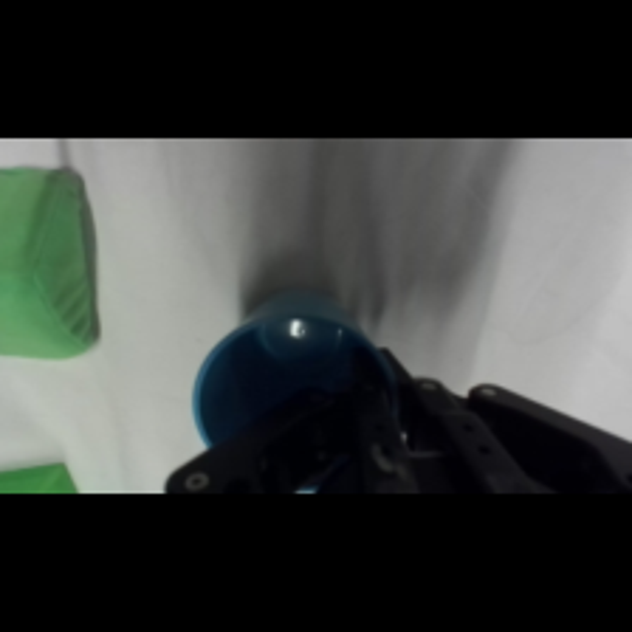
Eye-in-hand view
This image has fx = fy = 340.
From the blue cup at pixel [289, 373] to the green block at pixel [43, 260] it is thirteen centimetres.
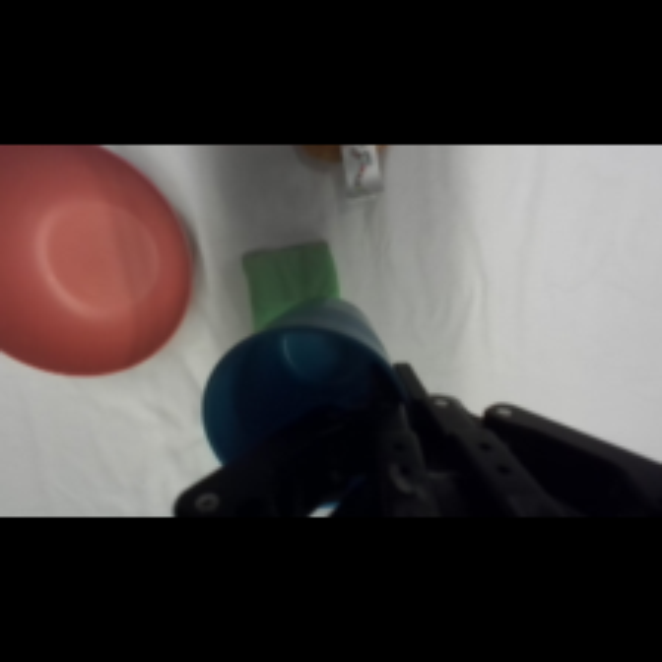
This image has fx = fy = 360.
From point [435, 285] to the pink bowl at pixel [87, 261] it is thirty-three centimetres.
